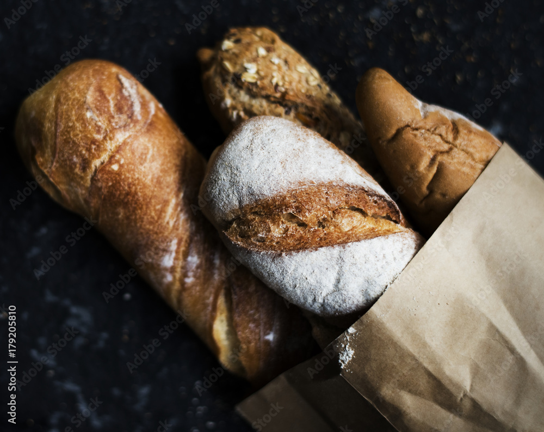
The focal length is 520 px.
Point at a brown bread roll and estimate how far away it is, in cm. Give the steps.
Location: (153, 211)
Edge pixels: (50, 82), (281, 370)
Apparent size = √((281 - 50)² + (370 - 82)²) = 369 px
Actual size ≈ 25.3 cm
Depth = focal length · actual size / apparent size = 520 · 25.3 / 369 = 35.7 cm
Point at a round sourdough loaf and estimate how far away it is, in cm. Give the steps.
Location: (306, 218)
Edge pixels: (221, 146), (388, 285)
Apparent size = √((388 - 221)² + (285 - 146)²) = 217 px
Actual size ≈ 13.3 cm
Depth = focal length · actual size / apparent size = 520 · 13.3 / 217 = 31.9 cm
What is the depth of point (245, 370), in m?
0.376
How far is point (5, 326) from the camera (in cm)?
39.7
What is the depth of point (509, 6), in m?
0.449
